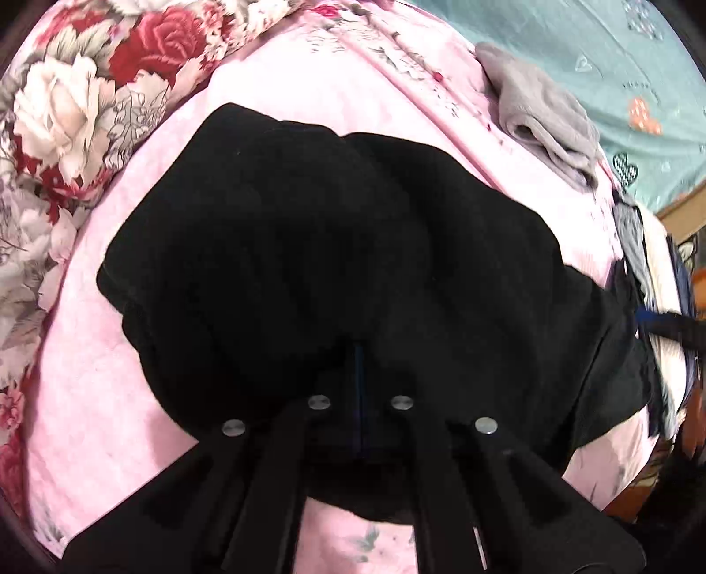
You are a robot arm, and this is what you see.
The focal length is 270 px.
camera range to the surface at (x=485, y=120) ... 262 millimeters.
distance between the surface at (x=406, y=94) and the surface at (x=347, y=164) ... 188 millimeters.
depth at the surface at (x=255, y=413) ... 89 millimeters.
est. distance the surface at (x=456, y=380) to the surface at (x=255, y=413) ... 91 millimeters.
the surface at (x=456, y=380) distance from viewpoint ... 118 millimeters.
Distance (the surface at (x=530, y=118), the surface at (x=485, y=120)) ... 62 millimeters.
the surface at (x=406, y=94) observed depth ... 230 millimeters.
